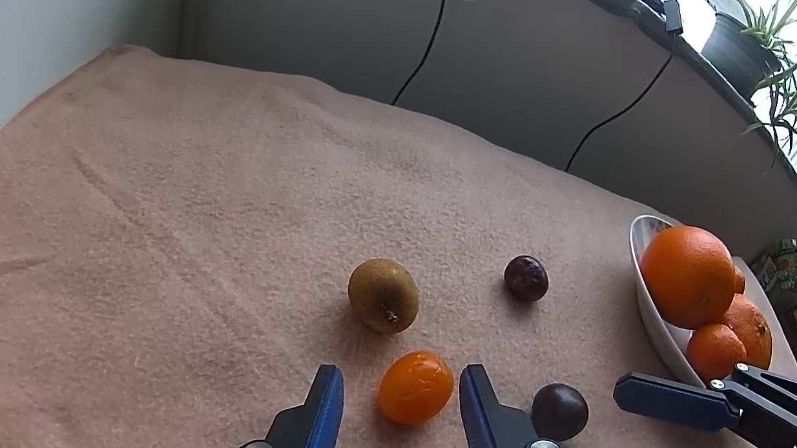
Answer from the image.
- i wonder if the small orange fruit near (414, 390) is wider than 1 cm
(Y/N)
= Y
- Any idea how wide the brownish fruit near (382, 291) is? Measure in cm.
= 2.7
